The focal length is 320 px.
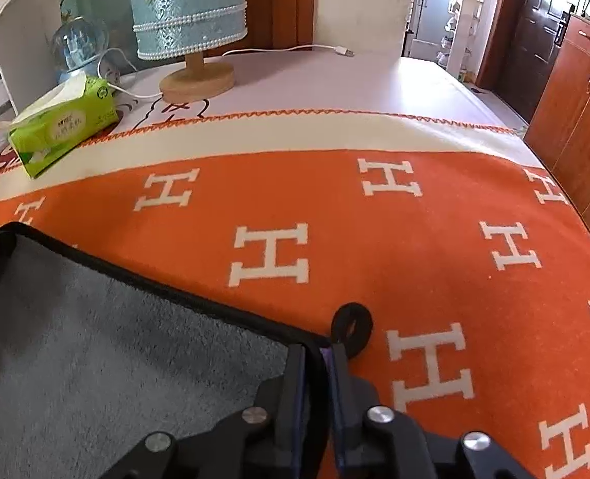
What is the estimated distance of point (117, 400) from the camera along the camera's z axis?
0.12 metres

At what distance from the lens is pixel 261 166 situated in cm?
24.7

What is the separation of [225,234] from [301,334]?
9.5 centimetres

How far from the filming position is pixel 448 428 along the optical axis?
120mm

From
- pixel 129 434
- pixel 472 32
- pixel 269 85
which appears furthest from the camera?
pixel 472 32

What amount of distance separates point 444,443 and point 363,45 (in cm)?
57.5

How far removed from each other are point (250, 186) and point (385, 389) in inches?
6.51

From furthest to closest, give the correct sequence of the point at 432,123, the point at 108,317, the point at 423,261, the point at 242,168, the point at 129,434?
the point at 432,123
the point at 242,168
the point at 423,261
the point at 108,317
the point at 129,434

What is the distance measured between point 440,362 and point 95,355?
18.3 centimetres

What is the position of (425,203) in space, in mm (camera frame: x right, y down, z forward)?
(96, -28, 218)

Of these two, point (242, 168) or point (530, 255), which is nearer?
point (530, 255)

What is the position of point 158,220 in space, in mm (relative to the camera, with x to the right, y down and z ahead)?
(-98, -15, 212)

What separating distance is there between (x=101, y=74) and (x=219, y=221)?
354mm

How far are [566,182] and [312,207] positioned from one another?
5.944ft

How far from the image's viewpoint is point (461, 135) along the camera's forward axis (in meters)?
0.29

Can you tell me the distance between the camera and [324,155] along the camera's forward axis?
0.837 feet

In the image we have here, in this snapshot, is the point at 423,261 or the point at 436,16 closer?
the point at 423,261

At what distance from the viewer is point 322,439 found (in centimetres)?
10.8

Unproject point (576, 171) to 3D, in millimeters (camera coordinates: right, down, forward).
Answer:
(1472, -417, 1141)

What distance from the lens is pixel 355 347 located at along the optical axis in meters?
0.15

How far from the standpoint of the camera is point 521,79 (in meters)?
1.93

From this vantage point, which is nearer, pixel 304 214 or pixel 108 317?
pixel 108 317

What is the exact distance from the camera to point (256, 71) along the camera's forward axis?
40.2cm
